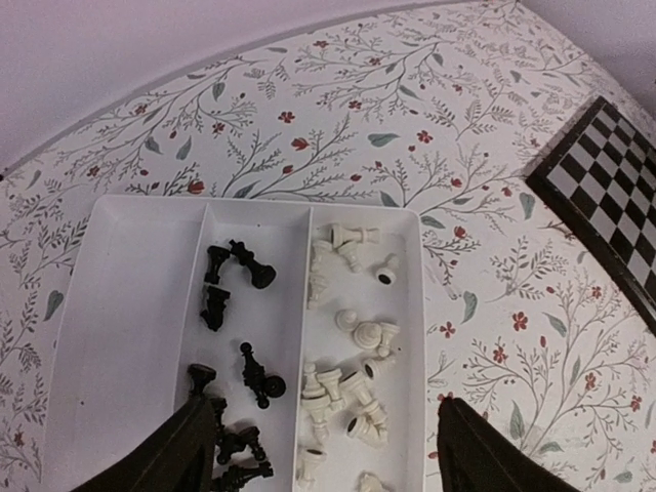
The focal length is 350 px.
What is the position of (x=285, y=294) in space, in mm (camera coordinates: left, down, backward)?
(30, 41, -262)

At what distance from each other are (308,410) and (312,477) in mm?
49

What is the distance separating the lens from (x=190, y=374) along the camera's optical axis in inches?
8.65

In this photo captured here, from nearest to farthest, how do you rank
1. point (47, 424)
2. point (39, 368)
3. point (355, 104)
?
point (47, 424) < point (39, 368) < point (355, 104)

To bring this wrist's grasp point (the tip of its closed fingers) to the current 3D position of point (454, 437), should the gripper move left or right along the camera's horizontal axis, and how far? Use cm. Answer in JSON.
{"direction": "right", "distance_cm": 3.6}

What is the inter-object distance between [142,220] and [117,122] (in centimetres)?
15.1

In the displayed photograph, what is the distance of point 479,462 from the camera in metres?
0.067

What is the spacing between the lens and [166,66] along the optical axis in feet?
1.229

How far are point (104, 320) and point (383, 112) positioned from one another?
0.333 metres

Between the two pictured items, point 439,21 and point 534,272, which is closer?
point 534,272

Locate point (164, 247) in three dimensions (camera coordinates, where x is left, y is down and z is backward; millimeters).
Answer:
(135, 5, -274)

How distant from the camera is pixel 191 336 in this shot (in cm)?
23.1

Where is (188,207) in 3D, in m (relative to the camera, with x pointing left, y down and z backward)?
(0.114, -0.028, -0.276)

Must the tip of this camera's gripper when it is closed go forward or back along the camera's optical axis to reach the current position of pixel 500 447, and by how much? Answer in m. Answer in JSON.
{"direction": "back", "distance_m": 0.030}

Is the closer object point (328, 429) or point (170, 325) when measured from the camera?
point (328, 429)

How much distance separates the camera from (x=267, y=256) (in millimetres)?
274

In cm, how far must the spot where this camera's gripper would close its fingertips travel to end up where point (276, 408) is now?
14.9

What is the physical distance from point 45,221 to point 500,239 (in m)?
0.446

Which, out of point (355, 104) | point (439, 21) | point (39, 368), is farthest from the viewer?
point (439, 21)

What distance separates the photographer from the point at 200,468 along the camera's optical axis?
3.25 inches

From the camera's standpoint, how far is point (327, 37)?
411 mm

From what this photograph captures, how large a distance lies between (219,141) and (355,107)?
14.5 cm

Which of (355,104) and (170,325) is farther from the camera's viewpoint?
(355,104)

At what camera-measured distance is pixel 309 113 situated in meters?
0.344

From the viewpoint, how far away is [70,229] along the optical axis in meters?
0.278

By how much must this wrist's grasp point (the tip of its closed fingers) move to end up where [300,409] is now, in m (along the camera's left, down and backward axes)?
(0.017, 0.064, -0.129)

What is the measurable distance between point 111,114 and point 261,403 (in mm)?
358
